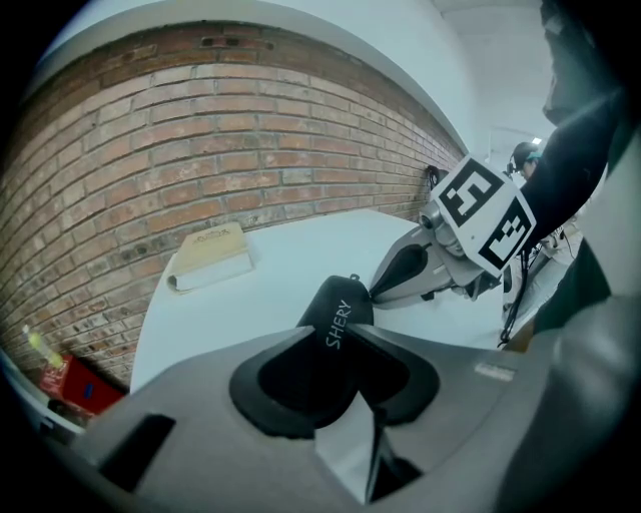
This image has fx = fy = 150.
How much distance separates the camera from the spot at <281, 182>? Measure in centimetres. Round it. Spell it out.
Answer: forty-six centimetres
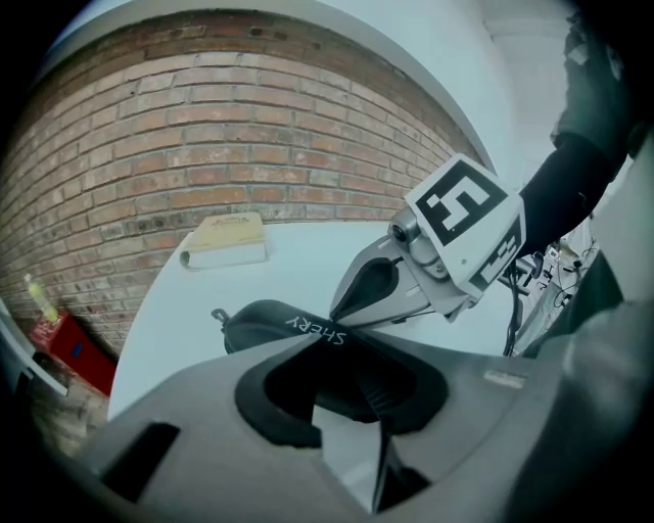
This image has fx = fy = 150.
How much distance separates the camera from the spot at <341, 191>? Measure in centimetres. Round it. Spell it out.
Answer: fifty-five centimetres
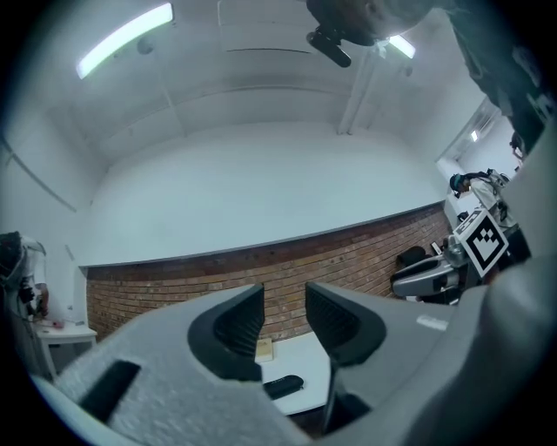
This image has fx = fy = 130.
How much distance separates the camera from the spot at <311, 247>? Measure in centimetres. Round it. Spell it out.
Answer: one hundred three centimetres
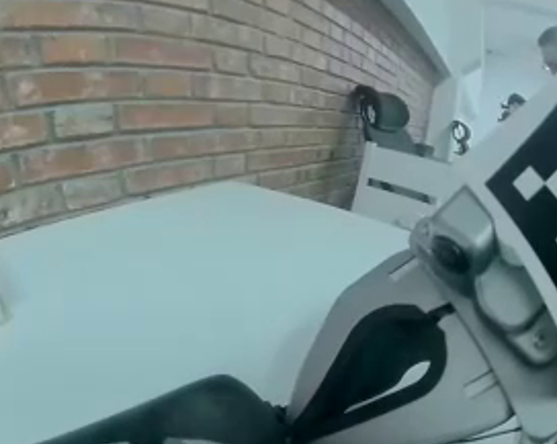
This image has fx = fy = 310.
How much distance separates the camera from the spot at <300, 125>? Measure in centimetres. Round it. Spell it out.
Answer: one hundred one centimetres
